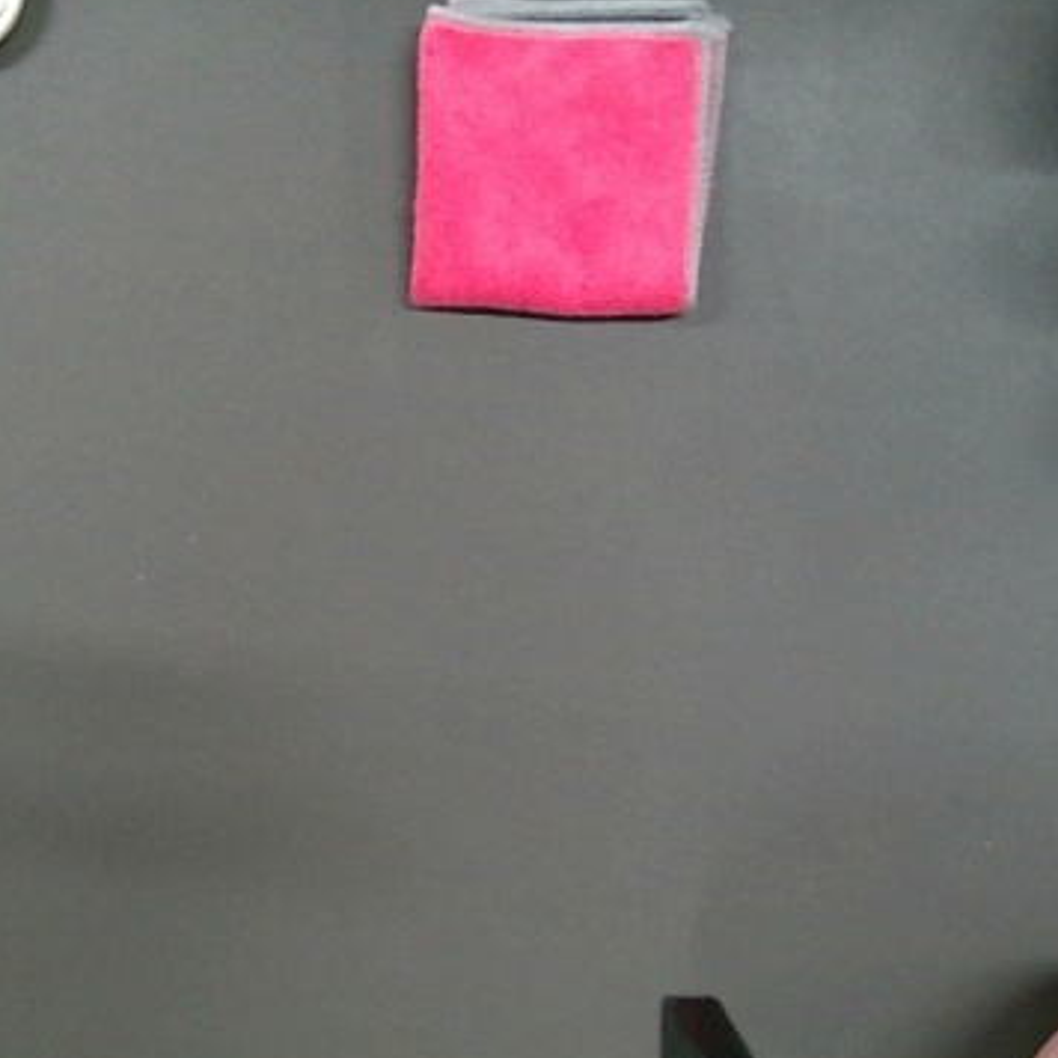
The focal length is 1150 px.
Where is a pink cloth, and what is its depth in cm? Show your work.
Position in the image: (563, 135)
Opposite edges: (418, 157), (709, 171)
Size in the image = sqrt((709 - 418)^2 + (171 - 157)^2) = 291 px
True size ≈ 12.0 cm
Distance = focal length * true size / size in the image = 1150 * 12.0 / 291 = 47.4 cm
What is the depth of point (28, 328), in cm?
52.7
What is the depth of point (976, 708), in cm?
52.2
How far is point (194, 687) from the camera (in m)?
0.559
